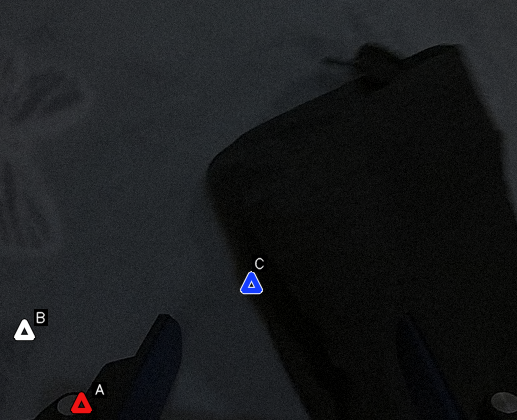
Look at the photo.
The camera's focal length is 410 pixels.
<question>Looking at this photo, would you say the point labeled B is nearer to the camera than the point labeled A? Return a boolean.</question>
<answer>false</answer>
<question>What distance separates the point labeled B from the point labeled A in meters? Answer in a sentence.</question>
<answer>The real-world distance between the point labeled B and the point labeled A is approximately 0.036 m.</answer>
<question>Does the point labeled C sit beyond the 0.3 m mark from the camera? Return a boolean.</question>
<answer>false</answer>
